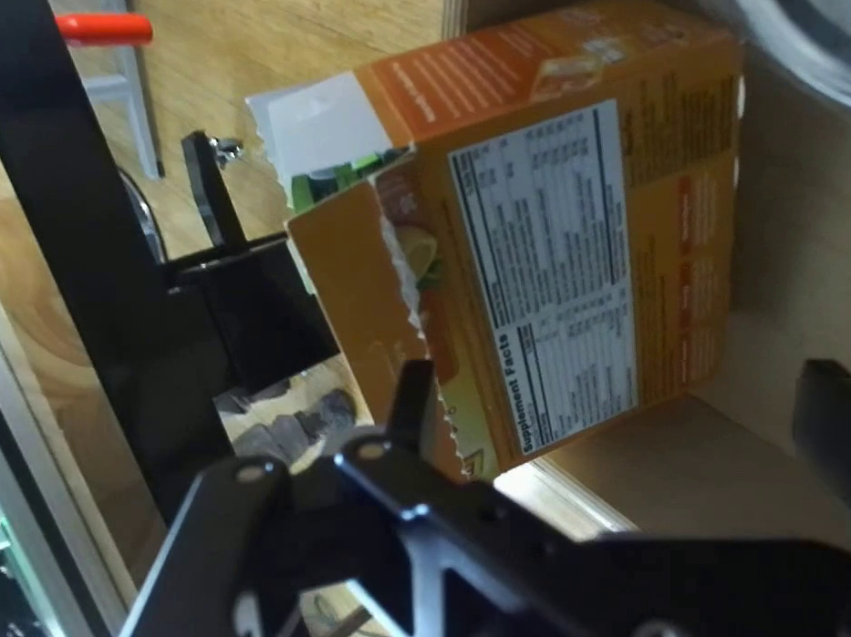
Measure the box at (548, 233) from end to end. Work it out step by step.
Physical span ≈ 13.3 cm
Edges: (321, 303), (733, 178)
Span in the image = √((733 - 321)² + (303 - 178)²) = 431 px
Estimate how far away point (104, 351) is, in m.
0.410
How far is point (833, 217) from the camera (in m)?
0.249
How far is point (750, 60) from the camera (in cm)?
24.6
